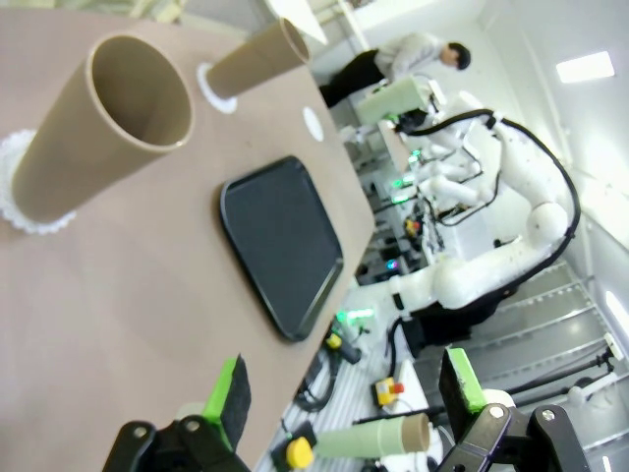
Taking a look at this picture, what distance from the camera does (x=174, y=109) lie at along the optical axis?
8.84 inches

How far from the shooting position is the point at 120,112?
23.5 cm

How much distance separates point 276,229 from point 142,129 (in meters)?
0.365

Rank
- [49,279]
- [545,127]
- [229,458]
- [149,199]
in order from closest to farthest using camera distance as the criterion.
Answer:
[229,458] < [49,279] < [149,199] < [545,127]

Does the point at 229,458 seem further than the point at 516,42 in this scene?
No

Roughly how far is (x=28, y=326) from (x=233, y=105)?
487mm

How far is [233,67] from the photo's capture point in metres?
0.503

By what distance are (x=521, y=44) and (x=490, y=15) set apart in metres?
0.725

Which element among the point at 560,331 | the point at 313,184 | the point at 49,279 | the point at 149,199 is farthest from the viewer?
the point at 560,331

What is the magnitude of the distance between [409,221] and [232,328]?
2170 millimetres

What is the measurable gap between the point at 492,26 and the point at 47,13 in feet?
16.447

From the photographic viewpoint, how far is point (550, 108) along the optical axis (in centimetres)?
326.4

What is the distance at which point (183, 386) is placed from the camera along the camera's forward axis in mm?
329

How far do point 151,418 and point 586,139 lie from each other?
4.016m

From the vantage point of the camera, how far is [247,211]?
0.530 meters

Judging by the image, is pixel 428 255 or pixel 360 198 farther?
pixel 428 255

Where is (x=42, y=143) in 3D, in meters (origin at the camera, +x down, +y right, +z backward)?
(-0.063, -0.173, -0.177)

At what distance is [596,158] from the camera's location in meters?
2.720

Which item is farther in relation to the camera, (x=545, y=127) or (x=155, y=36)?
(x=545, y=127)

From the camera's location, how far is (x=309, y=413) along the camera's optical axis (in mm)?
755

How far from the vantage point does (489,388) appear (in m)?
3.100

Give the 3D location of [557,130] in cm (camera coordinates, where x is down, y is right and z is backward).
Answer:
(-126.0, 276.2, -327.6)

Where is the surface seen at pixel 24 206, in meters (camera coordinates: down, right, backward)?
(-0.028, -0.230, -0.217)
